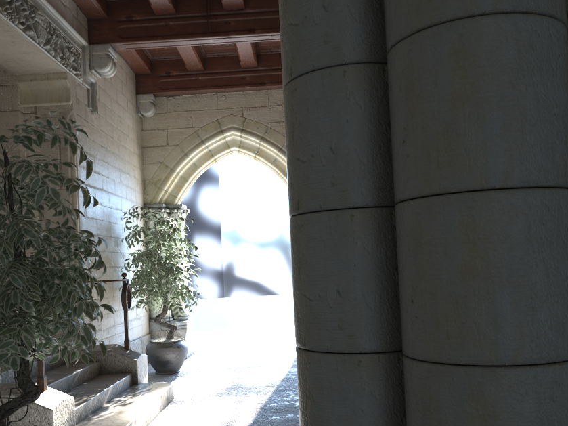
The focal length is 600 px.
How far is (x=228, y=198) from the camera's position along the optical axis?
8.58 m

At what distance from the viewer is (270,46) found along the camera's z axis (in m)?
6.57

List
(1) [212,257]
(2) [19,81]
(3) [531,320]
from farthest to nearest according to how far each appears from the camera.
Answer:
(1) [212,257] > (2) [19,81] > (3) [531,320]

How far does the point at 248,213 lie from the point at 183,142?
2.06 metres

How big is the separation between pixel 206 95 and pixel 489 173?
6.24 m

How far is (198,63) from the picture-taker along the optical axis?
6445 millimetres

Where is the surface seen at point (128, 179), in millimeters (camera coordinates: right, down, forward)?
(-1590, -336, 6141)

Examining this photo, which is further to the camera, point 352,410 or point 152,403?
point 152,403

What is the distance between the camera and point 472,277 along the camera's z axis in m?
0.79

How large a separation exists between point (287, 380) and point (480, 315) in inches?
173

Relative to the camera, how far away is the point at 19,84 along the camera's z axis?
468 centimetres

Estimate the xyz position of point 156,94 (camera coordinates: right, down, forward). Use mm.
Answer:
(-1407, -1304, 6715)

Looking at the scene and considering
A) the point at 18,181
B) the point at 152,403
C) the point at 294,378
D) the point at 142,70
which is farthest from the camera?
the point at 142,70

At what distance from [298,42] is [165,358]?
490cm

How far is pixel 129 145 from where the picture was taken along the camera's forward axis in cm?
628

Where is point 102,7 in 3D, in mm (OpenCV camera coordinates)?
(-1502, -1692, 5073)

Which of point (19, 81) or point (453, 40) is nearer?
point (453, 40)

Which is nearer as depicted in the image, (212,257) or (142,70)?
(142,70)

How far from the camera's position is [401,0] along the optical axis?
0.89 m

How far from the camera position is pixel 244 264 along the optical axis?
27.9 ft

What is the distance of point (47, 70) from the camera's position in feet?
15.1

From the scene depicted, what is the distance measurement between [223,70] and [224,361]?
10.3 ft

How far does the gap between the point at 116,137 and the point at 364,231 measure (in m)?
5.24
